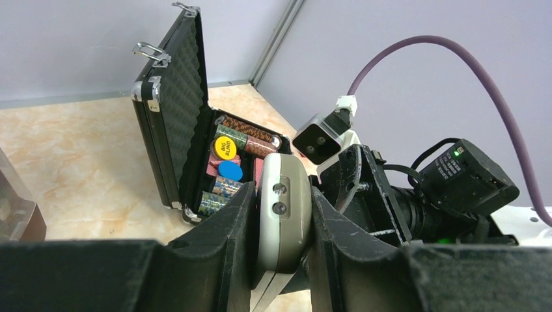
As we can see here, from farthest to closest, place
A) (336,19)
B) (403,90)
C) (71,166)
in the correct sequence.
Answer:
1. (336,19)
2. (403,90)
3. (71,166)

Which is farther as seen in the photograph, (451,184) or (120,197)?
(120,197)

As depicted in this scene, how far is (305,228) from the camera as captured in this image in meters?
0.101

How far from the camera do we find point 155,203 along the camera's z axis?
0.452 metres

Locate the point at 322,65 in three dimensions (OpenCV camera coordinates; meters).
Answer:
(0.120, -0.260, 0.803)

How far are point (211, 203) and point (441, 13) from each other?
2.043 feet

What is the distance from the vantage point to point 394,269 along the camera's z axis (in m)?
0.035

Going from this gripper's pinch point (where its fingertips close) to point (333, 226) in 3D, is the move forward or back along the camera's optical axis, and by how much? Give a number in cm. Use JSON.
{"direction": "back", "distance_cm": 5.9}

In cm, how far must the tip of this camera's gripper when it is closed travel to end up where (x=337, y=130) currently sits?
15.7

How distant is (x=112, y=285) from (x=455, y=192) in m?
0.282

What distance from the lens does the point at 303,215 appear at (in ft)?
0.337

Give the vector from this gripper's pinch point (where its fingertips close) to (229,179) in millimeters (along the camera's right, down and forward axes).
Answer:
(-92, 23, 357)

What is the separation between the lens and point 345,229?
88 millimetres

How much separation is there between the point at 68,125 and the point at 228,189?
0.290 m

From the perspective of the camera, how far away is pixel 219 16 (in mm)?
649

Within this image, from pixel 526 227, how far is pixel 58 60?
2.299 ft

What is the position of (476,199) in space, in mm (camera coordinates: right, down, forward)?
(173, 38, 245)

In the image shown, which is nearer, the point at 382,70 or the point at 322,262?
the point at 322,262

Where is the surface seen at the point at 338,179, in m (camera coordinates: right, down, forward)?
(0.053, 0.022, 0.261)

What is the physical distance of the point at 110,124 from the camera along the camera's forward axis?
1.692 feet

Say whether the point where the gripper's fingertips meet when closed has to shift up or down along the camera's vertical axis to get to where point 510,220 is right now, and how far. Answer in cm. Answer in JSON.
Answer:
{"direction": "down", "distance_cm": 5.0}

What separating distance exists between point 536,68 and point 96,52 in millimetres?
834

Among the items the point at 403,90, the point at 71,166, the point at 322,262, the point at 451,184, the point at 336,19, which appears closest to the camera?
the point at 322,262

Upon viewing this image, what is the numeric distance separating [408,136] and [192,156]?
0.534 metres

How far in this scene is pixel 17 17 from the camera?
39.3 cm

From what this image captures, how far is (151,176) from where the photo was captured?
48.3cm

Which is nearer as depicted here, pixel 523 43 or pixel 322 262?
pixel 322 262
